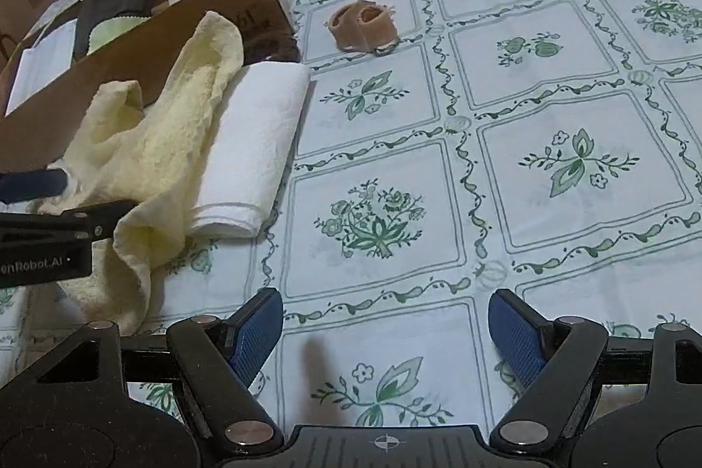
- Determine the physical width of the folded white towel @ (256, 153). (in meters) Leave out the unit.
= 0.046
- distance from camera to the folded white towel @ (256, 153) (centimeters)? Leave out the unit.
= 23.7
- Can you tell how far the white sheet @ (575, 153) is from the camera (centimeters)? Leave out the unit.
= 19.9
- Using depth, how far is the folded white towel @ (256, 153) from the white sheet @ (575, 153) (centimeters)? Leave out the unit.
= 15.7
